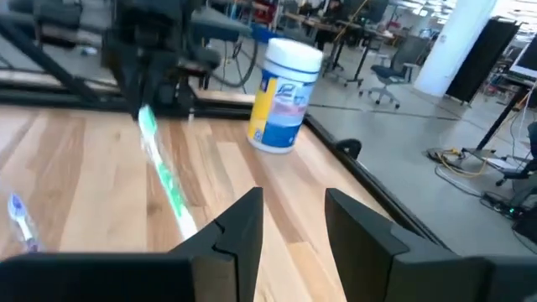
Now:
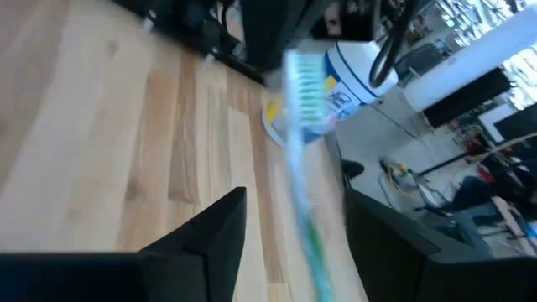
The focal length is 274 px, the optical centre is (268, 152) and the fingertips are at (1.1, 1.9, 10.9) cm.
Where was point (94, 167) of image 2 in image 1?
[120, 202]
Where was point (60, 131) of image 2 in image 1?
[94, 188]
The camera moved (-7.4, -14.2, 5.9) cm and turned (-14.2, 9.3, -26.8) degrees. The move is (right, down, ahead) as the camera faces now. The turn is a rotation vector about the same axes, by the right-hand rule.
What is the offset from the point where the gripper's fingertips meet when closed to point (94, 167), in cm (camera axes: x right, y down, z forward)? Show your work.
In image 1: (120, 202)
Lens distortion: small
Without the rotation = (120, 202) rotated by (14.2, -9.3, 26.8) degrees = (63, 45)
Shift in y = 45 − 167 = -122 px
Pixels from centre = 45 − 152 = -107 px
Depth = (focal length × move down − pixels from centre × move ahead) / shift = (274 × (-14.2) − (-107) × 5.9) / (-122) = (-3890.8 − (-631.3)) / (-122) = -3259.5 / (-122) = 26.7 cm
Right of the camera = (x − centre x) × depth / focal length = (94 − 268) × 26.7 / 274 = -17.0 cm
Down from the camera = (y − centre y) × depth / focal length = (167 − 152) × 26.7 / 274 = 1.5 cm
Offset = (right, down, depth) − fingertips = (-17.0, 1.5, 26.7) − (1.1, 1.9, 10.9) = (-18.1, -0.4, 15.8) cm
Would the fingertips close on that exact spot? no
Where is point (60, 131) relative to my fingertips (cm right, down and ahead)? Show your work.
In image 1: (94, 188)
Lens distortion: small
Without the rotation = (94, 188) rotated by (14.2, -9.3, 26.8) degrees = (36, 14)
Shift in y = 14 − 131 = -117 px
Pixels from centre = 14 − 152 = -138 px
Depth = (focal length × move down − pixels from centre × move ahead) / shift = (274 × (-14.2) − (-138) × 5.9) / (-117) = (-3890.8 − (-814.2)) / (-117) = -3076.6 / (-117) = 26.3 cm
Right of the camera ≈ -20.2 cm
Down from the camera ≈ -2.0 cm
Offset = (right, down, depth) − fingertips = (-20.2, -2.0, 26.3) − (1.1, 1.9, 10.9) = (-21.3, -3.9, 15.4) cm
Would the fingertips close on that exact spot? no
